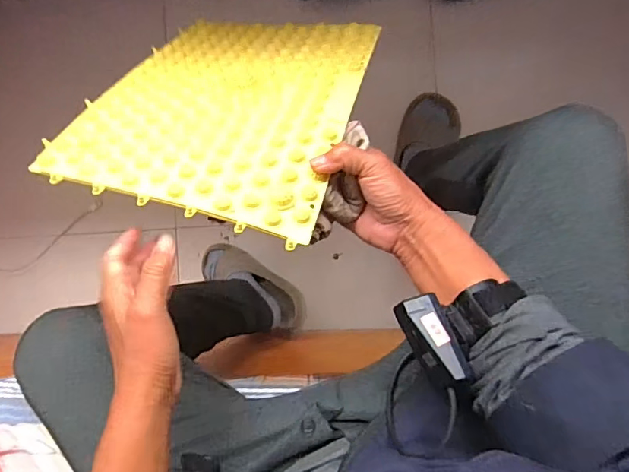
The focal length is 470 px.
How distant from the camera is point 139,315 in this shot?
363mm

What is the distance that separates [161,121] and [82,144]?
0.082 metres

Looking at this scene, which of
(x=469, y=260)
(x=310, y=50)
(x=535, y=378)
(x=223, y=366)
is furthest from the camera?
(x=223, y=366)

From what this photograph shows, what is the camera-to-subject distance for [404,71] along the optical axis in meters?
1.045

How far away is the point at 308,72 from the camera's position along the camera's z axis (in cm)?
53.5

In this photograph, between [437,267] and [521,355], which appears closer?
[521,355]

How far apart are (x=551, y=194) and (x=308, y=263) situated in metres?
0.642

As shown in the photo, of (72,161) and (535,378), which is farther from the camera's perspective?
(72,161)

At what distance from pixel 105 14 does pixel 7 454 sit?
1082 millimetres

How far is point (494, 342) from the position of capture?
37.7 cm

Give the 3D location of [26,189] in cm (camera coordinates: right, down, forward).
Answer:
(-72.4, -11.7, 111.3)

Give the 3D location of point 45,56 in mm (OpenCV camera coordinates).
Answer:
(-700, -466, 1122)

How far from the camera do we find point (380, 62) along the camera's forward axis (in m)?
1.054

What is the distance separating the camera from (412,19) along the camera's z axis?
1022mm

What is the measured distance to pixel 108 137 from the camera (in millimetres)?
458

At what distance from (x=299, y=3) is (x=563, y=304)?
0.832 metres

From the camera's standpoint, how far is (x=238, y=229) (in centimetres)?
39.9

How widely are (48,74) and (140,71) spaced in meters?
0.790

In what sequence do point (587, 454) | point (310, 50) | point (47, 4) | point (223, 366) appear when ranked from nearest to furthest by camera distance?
point (587, 454), point (310, 50), point (223, 366), point (47, 4)

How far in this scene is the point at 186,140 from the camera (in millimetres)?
457

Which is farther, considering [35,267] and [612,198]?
[35,267]

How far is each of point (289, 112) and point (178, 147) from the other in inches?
4.76

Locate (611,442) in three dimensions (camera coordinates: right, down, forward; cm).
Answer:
(17.8, 12.3, 32.1)
